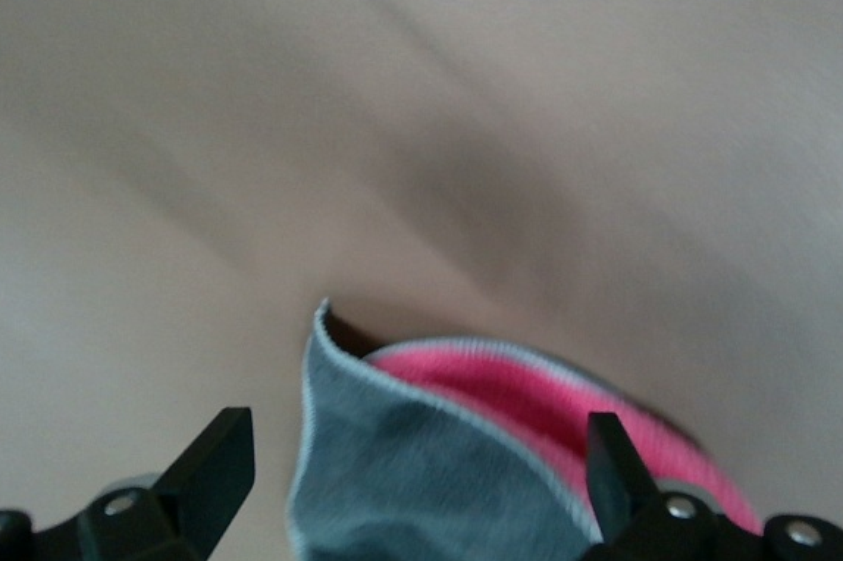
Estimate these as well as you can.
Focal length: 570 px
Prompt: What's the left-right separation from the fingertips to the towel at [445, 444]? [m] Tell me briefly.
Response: Just about 0.005 metres to the right.

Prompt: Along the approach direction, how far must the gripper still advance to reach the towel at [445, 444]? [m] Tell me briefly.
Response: 0.037 metres in the pointing direction.

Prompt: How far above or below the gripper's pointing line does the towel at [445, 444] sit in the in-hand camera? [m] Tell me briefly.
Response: Just 0.027 metres down.

